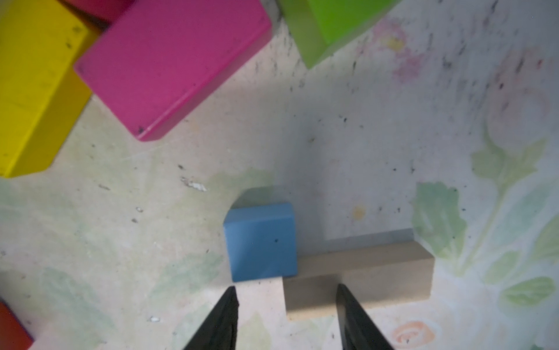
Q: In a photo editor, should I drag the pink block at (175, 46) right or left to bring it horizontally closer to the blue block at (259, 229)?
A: right
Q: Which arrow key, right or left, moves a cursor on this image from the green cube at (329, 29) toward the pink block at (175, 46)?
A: left
